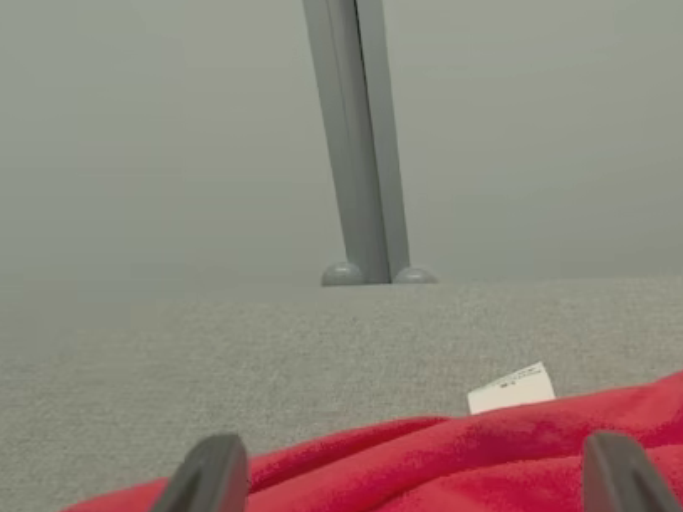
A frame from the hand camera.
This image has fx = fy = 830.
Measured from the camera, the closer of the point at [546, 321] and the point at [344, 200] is the point at [546, 321].
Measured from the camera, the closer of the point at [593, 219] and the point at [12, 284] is the point at [593, 219].
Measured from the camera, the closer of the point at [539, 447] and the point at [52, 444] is the point at [539, 447].
